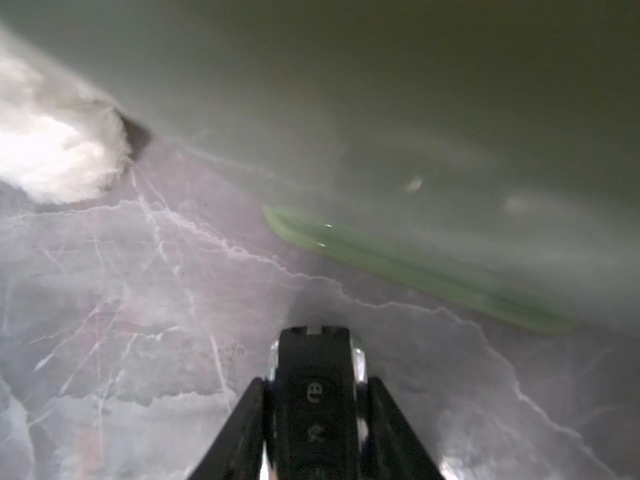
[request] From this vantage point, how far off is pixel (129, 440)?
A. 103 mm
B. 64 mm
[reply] A
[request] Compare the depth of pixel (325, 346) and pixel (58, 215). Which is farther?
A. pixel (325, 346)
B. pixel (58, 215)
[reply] B
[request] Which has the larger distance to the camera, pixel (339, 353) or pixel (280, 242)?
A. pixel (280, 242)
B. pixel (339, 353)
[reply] A
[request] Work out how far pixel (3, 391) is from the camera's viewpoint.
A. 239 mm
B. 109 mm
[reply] B
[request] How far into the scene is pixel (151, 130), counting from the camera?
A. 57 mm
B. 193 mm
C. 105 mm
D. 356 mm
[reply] C
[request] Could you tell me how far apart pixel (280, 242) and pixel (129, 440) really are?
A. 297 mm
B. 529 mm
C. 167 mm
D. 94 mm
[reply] D
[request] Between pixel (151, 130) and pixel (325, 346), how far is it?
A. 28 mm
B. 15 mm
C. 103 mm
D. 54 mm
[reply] C
